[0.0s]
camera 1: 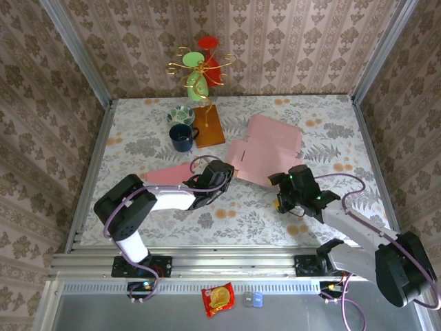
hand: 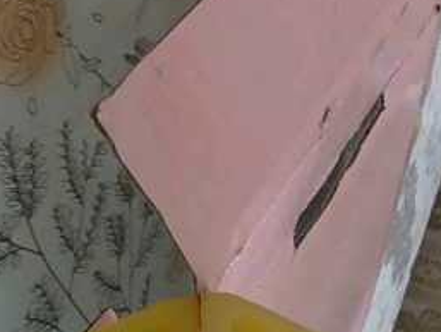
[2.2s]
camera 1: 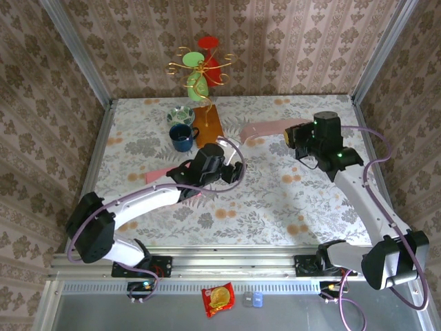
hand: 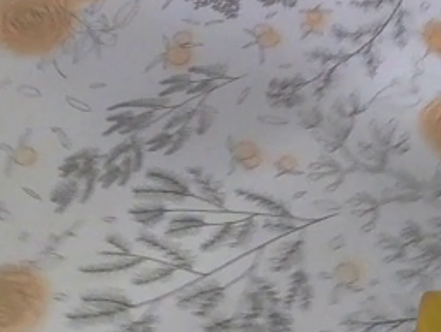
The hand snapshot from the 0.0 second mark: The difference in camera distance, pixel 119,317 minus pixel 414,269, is -20.4 inches.
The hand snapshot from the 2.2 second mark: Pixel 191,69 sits 12.9 inches from the camera.
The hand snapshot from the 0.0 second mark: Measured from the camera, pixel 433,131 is 24.0 inches away.
